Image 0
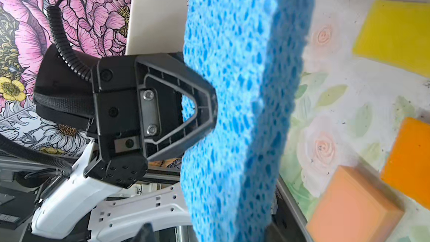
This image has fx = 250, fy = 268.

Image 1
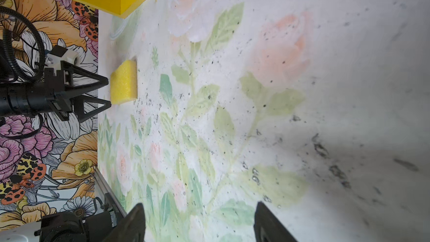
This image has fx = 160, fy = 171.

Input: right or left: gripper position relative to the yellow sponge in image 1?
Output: right
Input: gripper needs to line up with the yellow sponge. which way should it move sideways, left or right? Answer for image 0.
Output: right
